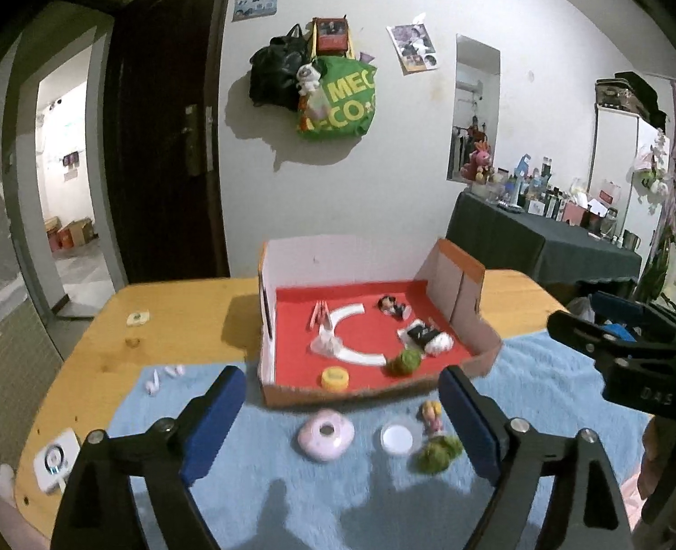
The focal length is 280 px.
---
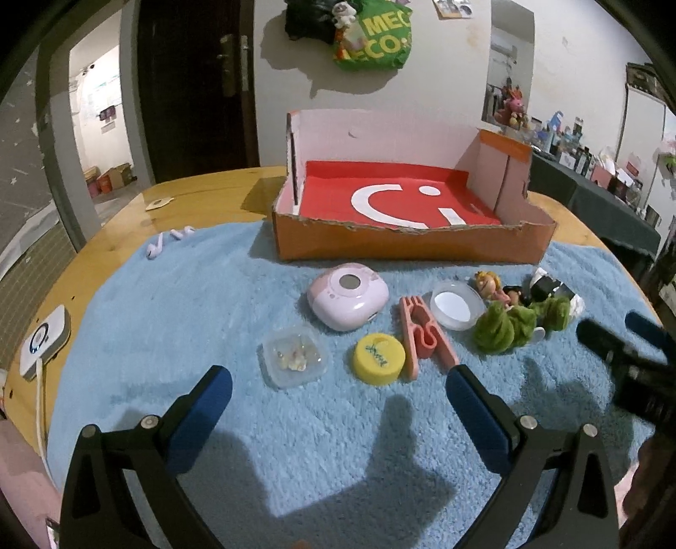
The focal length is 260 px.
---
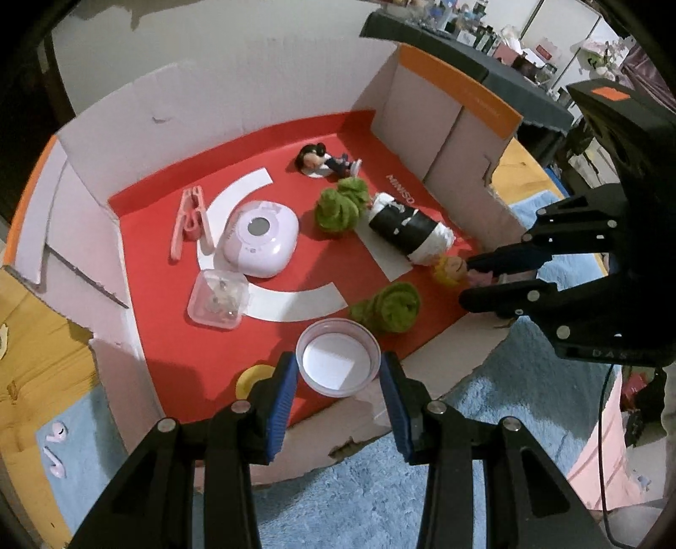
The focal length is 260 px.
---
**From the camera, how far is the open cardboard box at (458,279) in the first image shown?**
0.379 m

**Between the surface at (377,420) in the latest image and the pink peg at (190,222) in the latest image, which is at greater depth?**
The pink peg at (190,222) in the latest image

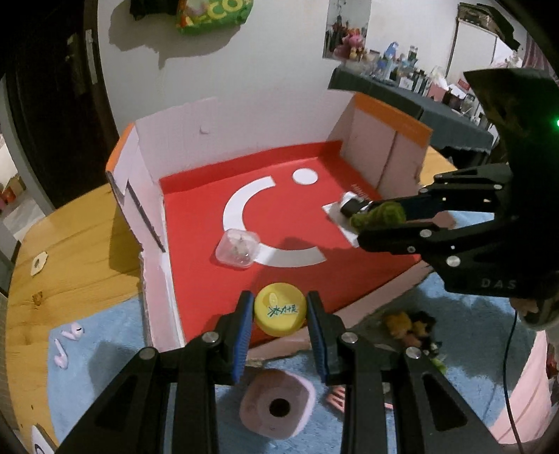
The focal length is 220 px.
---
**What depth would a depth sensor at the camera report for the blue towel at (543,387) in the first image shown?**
0.268 m

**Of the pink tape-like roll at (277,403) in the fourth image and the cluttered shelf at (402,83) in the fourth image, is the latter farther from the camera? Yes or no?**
Yes

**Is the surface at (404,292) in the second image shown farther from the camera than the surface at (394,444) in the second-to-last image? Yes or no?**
Yes

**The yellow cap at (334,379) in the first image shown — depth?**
0.274 m

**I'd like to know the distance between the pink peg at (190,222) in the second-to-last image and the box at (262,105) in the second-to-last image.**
0.105 m

